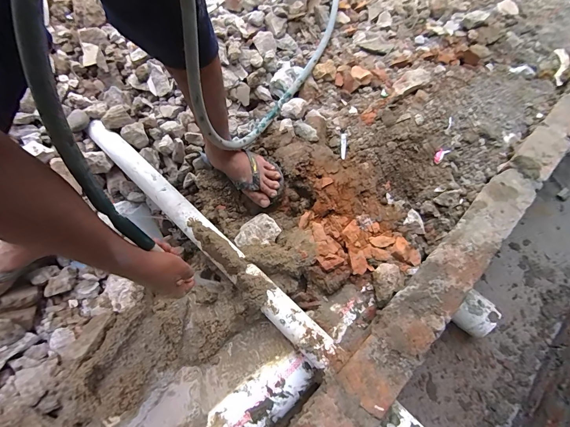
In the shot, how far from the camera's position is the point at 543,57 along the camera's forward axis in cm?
106.8

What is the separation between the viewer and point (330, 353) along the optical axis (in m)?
0.583

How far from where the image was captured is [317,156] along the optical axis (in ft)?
2.630

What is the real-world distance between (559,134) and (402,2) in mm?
730

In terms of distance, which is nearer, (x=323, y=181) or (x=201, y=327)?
(x=201, y=327)

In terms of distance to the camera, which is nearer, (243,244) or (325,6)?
(243,244)

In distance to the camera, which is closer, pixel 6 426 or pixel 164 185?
pixel 6 426

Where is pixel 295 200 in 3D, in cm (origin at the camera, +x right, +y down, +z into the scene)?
(2.6, -3.2, 78.5)

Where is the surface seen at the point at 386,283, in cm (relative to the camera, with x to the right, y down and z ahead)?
(22.3, 15.4, 69.1)

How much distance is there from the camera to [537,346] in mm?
971

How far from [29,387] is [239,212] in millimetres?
521

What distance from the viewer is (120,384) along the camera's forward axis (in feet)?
1.915

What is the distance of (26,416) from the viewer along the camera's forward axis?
55.3cm

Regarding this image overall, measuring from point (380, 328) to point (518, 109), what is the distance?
0.819m

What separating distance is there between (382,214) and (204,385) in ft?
1.835

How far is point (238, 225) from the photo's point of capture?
779mm

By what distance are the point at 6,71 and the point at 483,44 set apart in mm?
1255

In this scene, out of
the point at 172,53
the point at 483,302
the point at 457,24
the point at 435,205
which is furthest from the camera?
the point at 457,24

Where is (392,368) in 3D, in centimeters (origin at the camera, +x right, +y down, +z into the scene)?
(18.6, 26.9, 54.7)

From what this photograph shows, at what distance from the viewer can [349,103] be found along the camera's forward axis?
36.98 inches

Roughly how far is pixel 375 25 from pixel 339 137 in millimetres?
521

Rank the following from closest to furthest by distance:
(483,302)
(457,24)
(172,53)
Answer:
(172,53)
(483,302)
(457,24)

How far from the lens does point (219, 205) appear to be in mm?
786
